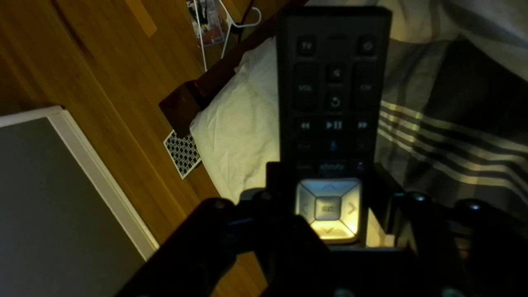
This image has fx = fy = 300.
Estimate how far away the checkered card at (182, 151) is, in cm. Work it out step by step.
Physical size: about 19.1 cm
Endpoints: (172, 131), (192, 169)
Size in pixels = sqrt((192 - 172)^2 + (169 - 131)^2) = 43 px
Depth = focal length * physical size / size in pixels = 300 * 19.1 / 43 = 133.3 cm
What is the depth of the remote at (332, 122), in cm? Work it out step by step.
Physical size: about 4.4 cm
Endpoints: (279, 116), (376, 128)
Size in pixels = sqrt((376 - 279)^2 + (128 - 116)^2) = 98 px
Depth = focal length * physical size / size in pixels = 300 * 4.4 / 98 = 13.5 cm
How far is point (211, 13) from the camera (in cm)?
104.9
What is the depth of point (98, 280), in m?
1.325
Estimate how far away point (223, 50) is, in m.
1.087
